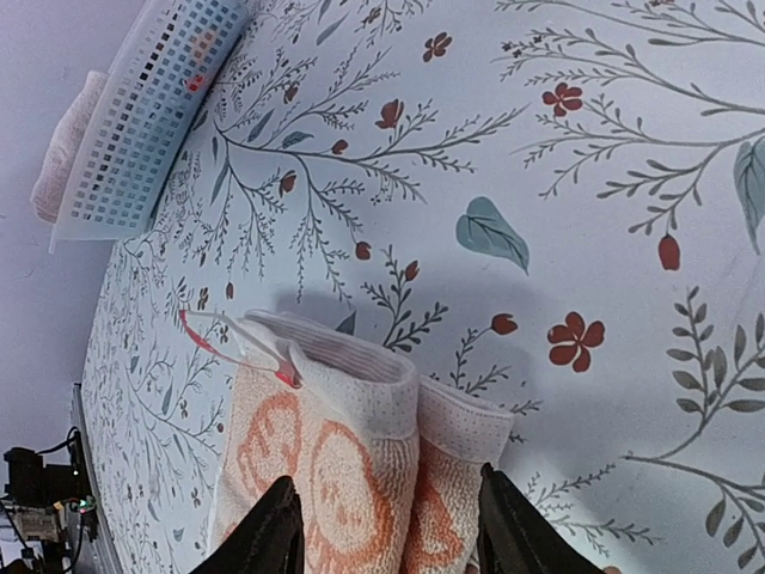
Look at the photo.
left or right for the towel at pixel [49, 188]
Left.
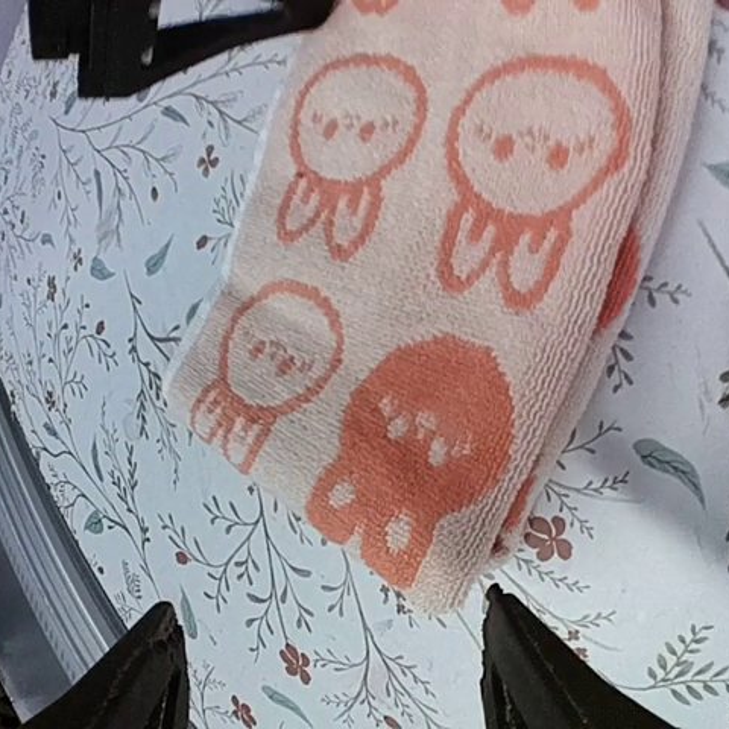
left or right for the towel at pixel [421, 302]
Right.
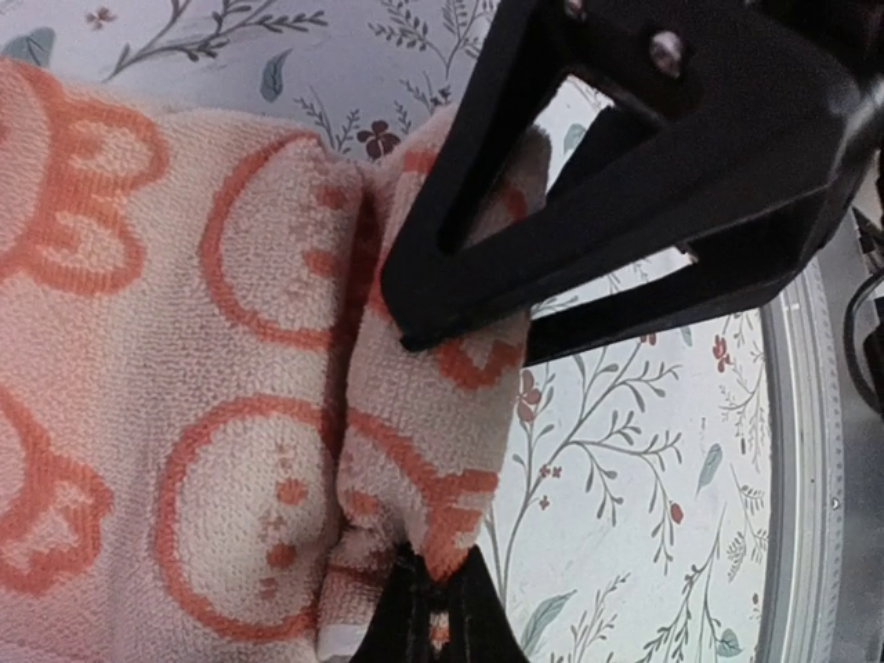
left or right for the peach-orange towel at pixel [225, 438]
Left.
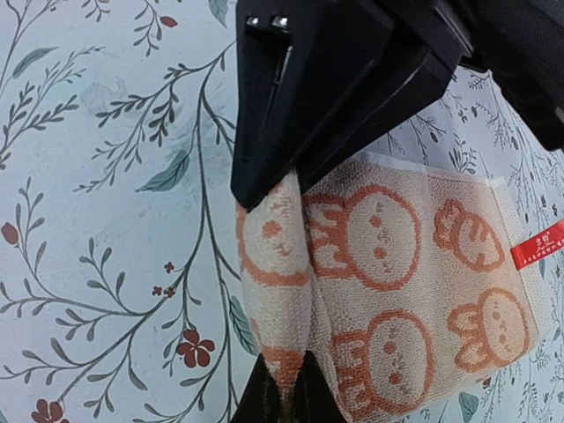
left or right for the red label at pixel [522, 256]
Right.
